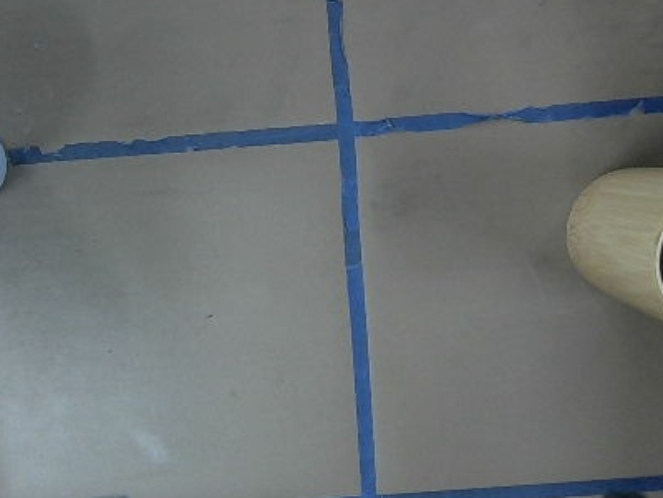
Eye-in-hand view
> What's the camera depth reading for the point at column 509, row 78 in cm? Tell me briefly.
Roughly 47.0 centimeters from the viewpoint.
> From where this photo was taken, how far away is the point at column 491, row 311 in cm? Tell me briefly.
The camera is 48.9 centimeters from the point at column 491, row 311.
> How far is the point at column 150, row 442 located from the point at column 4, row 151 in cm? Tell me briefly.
My estimate is 20.6 centimeters.
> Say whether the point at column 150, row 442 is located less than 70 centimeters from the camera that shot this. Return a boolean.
true
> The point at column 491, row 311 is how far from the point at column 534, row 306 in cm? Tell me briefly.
The distance is about 2.7 centimeters.
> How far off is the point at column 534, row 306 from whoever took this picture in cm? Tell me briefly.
It's about 48.9 centimeters away.
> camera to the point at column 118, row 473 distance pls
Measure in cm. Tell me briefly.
Approximately 50.0 centimeters.
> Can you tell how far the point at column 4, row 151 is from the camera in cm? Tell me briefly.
Its depth is about 46.8 centimeters.
